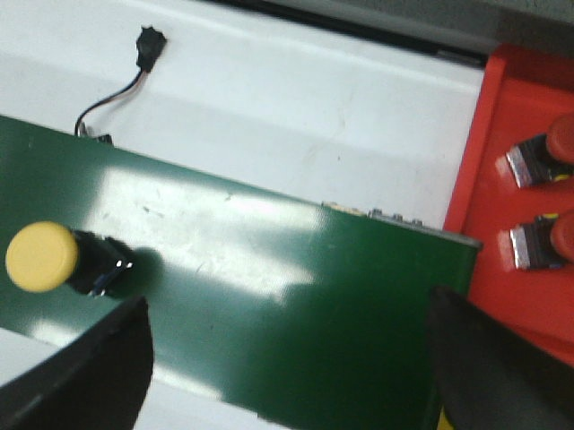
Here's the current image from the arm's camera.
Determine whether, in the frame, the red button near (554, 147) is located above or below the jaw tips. above
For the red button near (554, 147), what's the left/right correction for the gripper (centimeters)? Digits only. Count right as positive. +18.3
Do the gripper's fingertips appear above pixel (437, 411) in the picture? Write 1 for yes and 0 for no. 1
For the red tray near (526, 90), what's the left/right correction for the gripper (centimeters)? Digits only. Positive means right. +21.0
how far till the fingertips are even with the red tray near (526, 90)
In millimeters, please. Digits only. 295
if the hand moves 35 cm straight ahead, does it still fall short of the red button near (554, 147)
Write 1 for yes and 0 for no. 0
